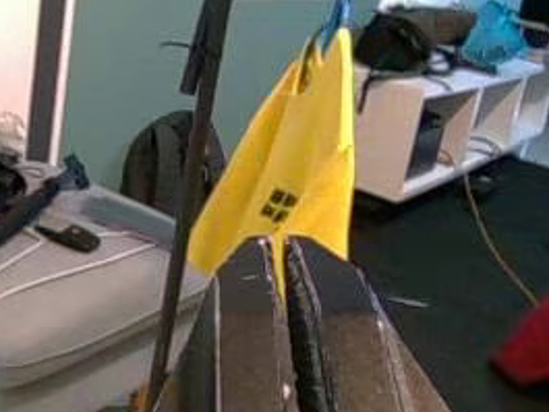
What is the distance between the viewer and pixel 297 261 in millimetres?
96

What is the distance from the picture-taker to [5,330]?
1018 millimetres

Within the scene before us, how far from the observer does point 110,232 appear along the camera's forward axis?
1.29 m

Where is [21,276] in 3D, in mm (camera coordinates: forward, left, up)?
(1122, 347, -95)

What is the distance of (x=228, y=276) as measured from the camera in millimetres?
94

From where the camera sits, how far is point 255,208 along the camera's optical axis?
2.566 feet

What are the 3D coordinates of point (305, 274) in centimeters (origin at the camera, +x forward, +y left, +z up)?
(9.4, -0.3, -0.7)

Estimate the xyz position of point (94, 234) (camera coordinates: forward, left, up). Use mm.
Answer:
(1241, 273, -42)

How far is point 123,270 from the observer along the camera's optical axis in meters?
1.20

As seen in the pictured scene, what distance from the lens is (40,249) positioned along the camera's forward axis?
3.916 feet

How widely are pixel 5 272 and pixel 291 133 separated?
0.55 meters

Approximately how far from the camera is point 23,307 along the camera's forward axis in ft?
3.48

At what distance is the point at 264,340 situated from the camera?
85 millimetres
